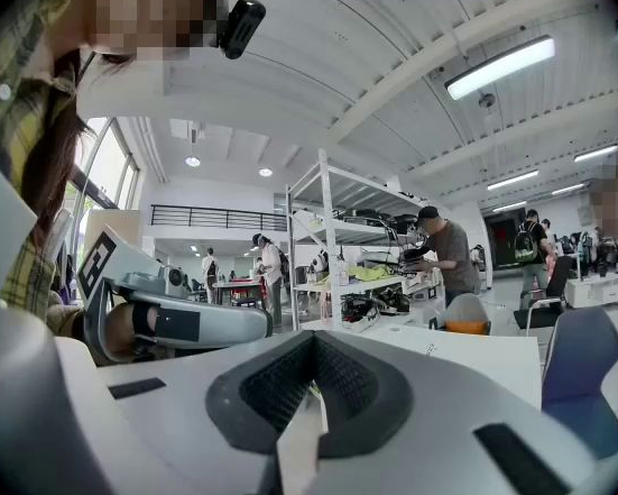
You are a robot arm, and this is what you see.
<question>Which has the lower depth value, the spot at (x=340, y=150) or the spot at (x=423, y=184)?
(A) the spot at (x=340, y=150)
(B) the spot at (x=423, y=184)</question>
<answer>A</answer>
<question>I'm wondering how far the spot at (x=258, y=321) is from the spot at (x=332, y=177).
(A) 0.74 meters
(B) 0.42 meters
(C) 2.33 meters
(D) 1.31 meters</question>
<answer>D</answer>
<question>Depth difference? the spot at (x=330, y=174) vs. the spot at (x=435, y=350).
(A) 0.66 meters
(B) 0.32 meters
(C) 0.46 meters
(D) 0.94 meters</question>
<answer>A</answer>
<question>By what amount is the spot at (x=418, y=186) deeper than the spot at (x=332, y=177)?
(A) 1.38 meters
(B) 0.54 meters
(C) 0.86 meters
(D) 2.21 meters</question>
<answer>D</answer>
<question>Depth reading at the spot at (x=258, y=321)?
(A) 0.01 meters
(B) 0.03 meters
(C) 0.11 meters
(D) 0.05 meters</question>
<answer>C</answer>
